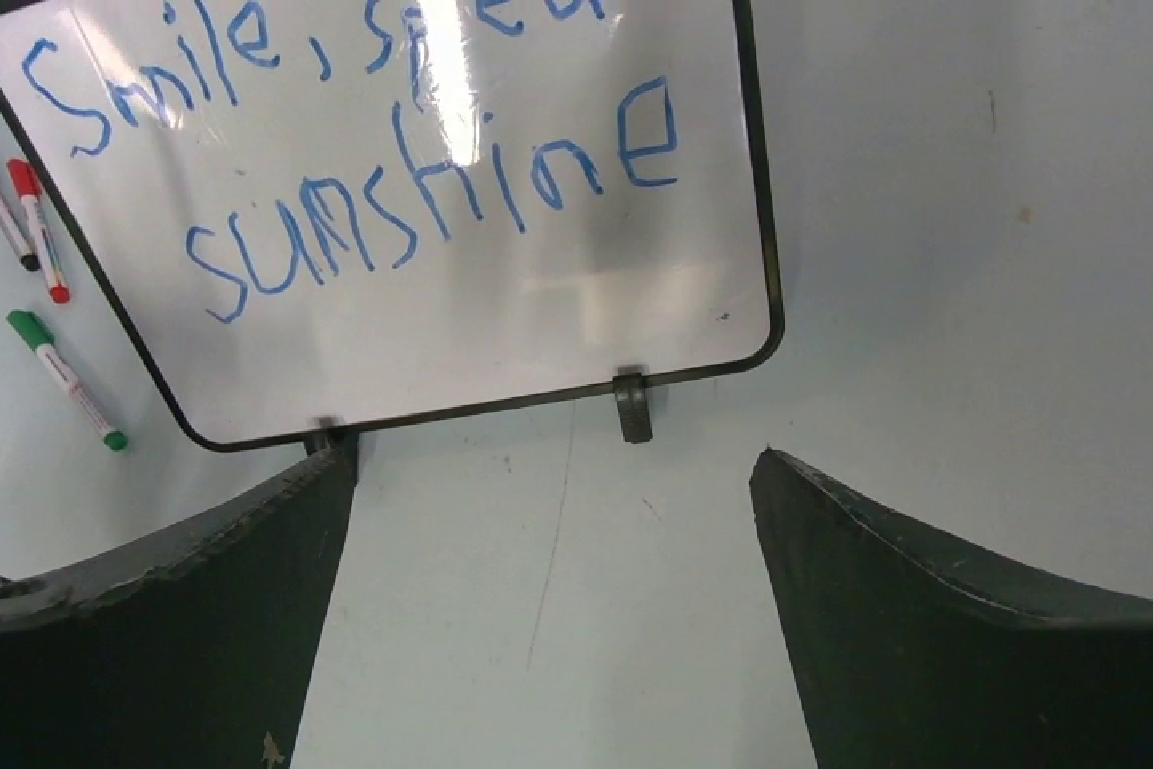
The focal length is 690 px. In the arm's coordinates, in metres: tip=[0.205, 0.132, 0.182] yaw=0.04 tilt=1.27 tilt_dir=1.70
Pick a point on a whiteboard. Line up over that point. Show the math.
Whiteboard: pixel (415, 201)
Where the gripper would land: (661, 562)
Gap right in the picture: about -0.079 m
Gap up in the picture: about 0.132 m
Picture right, in the arm's axes = (cos(yaw), sin(yaw)) = (cos(0.04), sin(0.04)) = (0.999, 0.040)
Picture up, in the arm's axes = (-sin(yaw), cos(yaw)) = (-0.040, 0.999)
Move = gap right * picture right + gap up * picture up = -0.079 * (0.999, 0.040) + 0.132 * (-0.040, 0.999) = (-0.084, 0.129) m
New position = tip + move = (0.205, 0.132) + (-0.084, 0.129) = (0.121, 0.261) m
Length of the move = sqrt((-0.084)^2 + 0.129^2) = 0.154 m
Lined up before moving (within 0.02 m)? 0.154 >= 0.02, so no
